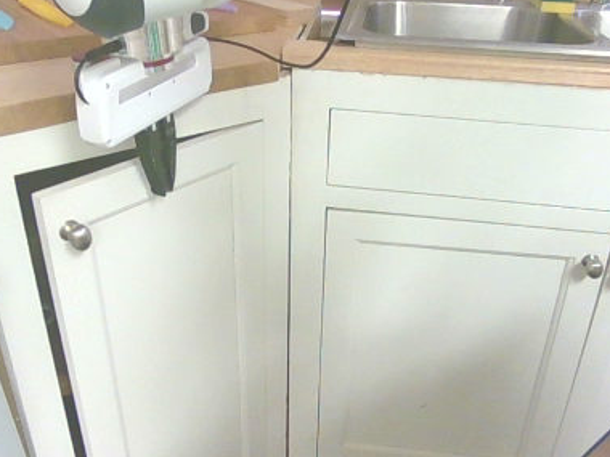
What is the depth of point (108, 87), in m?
0.611
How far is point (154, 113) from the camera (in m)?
0.683
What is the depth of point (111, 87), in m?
0.615
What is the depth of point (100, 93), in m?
0.604
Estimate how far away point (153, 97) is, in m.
0.675
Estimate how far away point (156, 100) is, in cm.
68.1
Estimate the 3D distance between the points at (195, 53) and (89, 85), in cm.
16.4
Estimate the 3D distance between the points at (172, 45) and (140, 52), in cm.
3.5
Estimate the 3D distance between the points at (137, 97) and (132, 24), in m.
0.145
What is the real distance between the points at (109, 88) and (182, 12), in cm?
11.7
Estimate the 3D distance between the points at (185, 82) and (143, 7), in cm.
21.7
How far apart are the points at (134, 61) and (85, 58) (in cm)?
5.5
